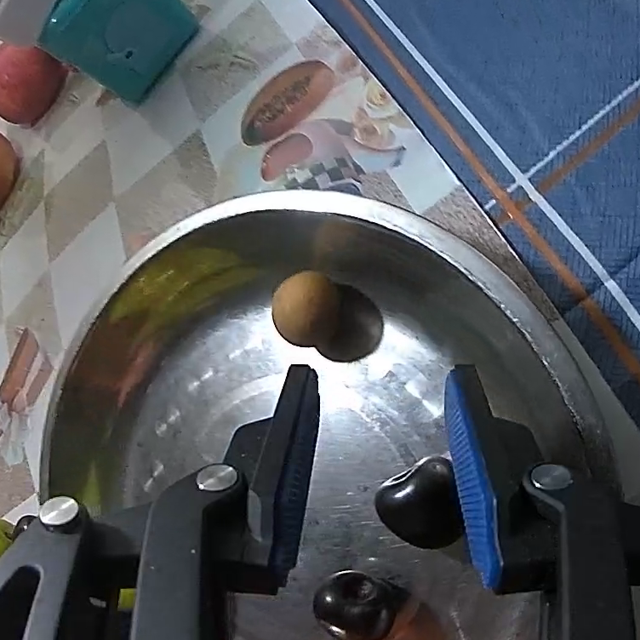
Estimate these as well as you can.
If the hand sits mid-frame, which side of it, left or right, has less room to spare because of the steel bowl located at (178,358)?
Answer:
left
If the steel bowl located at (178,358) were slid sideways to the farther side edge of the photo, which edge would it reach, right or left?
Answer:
right
